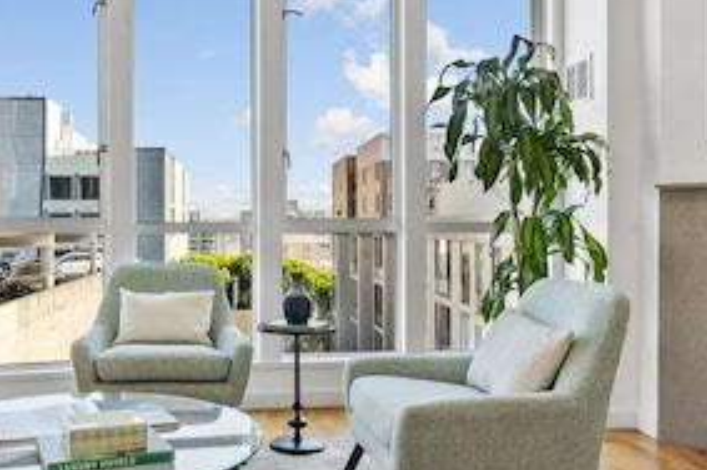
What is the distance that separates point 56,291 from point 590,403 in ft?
9.88

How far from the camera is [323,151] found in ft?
16.0

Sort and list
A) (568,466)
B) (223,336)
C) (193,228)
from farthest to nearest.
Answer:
1. (193,228)
2. (223,336)
3. (568,466)

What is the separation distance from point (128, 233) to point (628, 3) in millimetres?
2857

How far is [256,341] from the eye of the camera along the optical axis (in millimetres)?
4844

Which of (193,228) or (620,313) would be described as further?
(193,228)

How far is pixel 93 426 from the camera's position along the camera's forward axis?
2.16 m

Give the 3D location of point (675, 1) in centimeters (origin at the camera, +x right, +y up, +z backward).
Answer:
(151, 112, -426)

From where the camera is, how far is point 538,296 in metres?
3.13

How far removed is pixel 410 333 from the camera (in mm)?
4950

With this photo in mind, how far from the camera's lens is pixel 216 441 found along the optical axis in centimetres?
241

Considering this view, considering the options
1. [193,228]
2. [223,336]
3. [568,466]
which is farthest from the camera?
[193,228]

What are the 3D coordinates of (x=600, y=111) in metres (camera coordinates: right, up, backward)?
(1.24, 0.64, -4.53)

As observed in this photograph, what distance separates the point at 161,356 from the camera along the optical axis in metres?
3.50

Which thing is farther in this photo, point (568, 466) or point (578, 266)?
point (578, 266)

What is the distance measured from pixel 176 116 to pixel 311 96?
79cm

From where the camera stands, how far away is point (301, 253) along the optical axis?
4.89m

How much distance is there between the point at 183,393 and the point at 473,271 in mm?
2117

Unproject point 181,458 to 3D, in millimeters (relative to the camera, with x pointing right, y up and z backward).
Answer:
(-472, -606, -2223)

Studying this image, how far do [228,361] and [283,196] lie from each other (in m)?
1.43

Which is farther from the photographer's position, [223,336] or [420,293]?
[420,293]

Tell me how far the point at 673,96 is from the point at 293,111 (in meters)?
1.94

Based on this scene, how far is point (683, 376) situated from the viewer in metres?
4.27
